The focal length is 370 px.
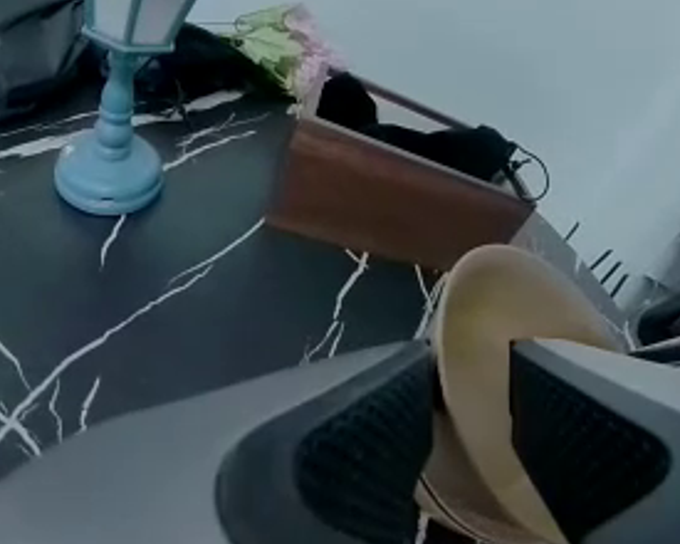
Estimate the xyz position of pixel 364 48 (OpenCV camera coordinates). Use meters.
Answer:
(0.022, -0.344, 0.517)

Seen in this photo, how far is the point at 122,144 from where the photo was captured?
23.8cm

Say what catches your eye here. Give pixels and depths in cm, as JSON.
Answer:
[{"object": "wooden box", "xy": [386, 206], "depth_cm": 27.4}, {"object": "blue lamp", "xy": [124, 68], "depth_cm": 19.8}]

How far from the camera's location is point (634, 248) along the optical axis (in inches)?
36.67

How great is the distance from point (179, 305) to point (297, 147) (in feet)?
0.391

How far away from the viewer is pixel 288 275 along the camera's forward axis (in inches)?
10.65

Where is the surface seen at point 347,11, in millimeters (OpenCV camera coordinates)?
(-11, -378, 471)

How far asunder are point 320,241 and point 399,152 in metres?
0.098

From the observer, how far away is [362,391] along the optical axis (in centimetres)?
9.2

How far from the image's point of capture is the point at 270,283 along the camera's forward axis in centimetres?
26.2

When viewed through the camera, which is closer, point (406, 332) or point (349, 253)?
point (406, 332)

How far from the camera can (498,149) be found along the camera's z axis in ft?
0.935

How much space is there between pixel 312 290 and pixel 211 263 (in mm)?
69

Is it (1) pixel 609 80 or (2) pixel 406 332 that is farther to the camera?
(1) pixel 609 80

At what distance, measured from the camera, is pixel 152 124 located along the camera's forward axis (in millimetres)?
315

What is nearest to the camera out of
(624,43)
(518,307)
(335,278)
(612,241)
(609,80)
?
(518,307)

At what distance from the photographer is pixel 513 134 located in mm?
657

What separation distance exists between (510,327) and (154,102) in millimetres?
355
